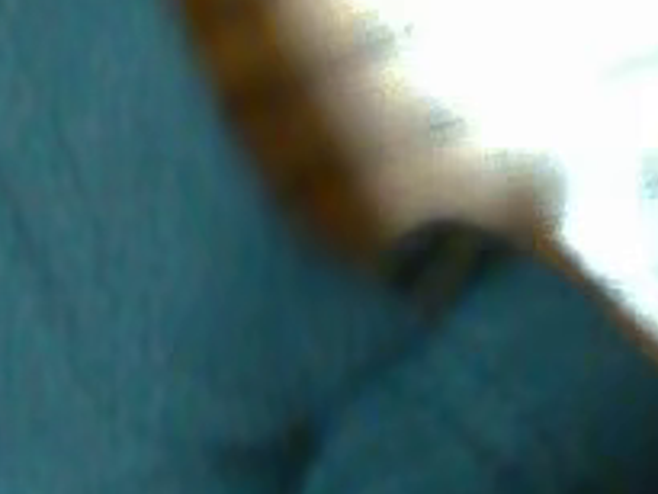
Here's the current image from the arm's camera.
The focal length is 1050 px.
In three-dimensional space, how far apart are pixel x=585, y=210 and pixel x=588, y=376?
15mm
How far away from the viewer does pixel x=415, y=248 sit?
98mm
How long would a straight line from pixel x=415, y=248 to pixel x=136, y=17 be?
35mm
Is the gap between the camera and pixel x=588, y=376 smaller than 200mm?
Yep
Is distance camera to pixel x=136, y=17 smaller than 220mm?
Yep
Tell me the distance from the viewpoint to pixel x=444, y=68.
96mm
From pixel x=572, y=457, how far is pixel x=653, y=226?
22mm
